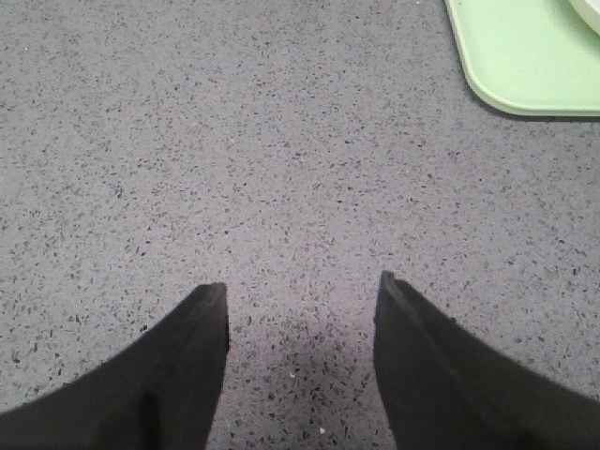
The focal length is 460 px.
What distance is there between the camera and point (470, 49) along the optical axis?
312mm

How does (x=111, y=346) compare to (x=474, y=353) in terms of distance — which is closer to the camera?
(x=474, y=353)

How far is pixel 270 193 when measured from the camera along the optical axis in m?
0.257

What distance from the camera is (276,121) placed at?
285mm

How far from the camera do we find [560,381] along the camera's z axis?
211mm

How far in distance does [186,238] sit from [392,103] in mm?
155

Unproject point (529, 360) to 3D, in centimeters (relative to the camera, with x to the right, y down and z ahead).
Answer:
(10.6, 7.3, 21.6)

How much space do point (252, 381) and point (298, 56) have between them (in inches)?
8.34

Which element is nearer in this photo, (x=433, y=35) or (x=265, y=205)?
(x=265, y=205)

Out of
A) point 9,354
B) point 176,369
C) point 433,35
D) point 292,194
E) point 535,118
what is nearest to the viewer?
point 176,369

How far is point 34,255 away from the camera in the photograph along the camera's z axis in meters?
0.235

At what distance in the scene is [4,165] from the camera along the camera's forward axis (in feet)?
0.863

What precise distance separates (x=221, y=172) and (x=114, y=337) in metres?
0.102

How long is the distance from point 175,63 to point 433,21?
0.189 meters

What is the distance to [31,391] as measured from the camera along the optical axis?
0.202 m

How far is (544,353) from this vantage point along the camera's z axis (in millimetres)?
218

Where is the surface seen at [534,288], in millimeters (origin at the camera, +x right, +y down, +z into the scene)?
(119, 43, 236)

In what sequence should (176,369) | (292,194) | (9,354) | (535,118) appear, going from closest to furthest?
(176,369), (9,354), (292,194), (535,118)

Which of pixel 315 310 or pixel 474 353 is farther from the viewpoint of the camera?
pixel 315 310

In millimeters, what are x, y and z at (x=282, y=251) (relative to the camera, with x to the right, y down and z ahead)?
(-9, 25, 239)

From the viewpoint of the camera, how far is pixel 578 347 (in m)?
0.220

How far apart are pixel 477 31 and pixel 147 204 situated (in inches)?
10.24

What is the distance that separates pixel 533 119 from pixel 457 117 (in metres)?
0.049
